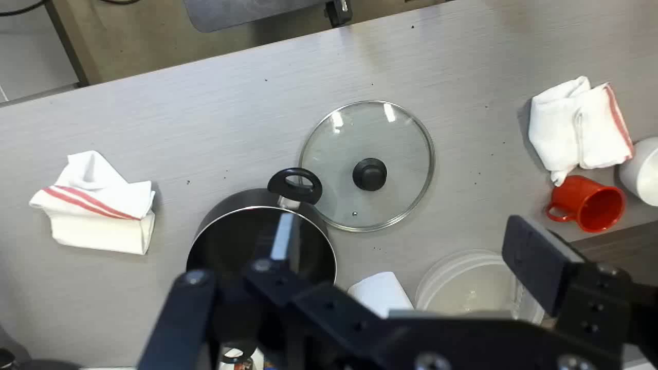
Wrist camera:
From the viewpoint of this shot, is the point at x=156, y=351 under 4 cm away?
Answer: No.
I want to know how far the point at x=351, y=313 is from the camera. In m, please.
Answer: It's 0.09 m away.
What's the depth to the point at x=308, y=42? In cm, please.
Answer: It's roughly 60 cm from the lens.
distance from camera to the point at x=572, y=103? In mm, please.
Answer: Around 649 mm.
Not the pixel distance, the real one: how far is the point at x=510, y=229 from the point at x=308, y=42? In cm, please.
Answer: About 52 cm, straight-line.
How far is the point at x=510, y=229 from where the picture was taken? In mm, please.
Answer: Its depth is about 157 mm.
